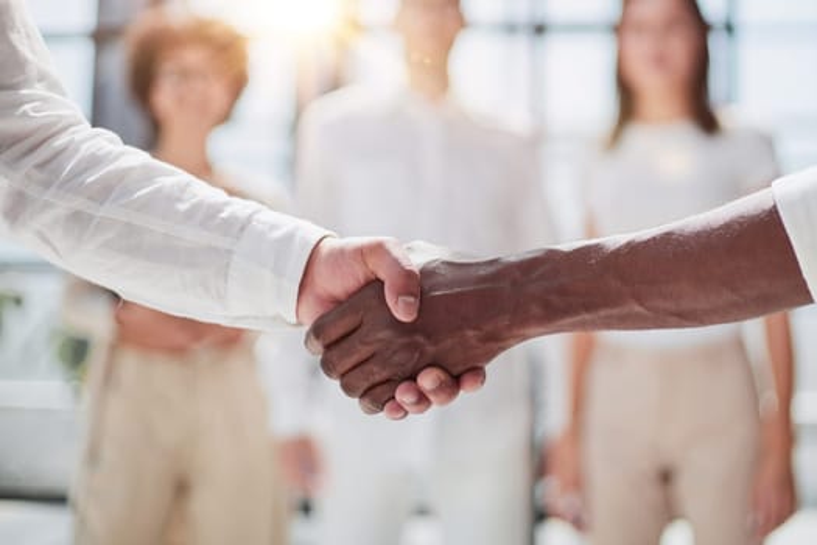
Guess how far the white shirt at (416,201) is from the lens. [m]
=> 2.593
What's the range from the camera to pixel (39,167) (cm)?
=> 185.0
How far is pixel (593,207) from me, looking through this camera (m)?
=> 2.619
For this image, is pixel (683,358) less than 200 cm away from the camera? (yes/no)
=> no
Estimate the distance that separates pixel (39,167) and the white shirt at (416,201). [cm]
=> 89.6
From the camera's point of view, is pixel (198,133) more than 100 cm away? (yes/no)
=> yes
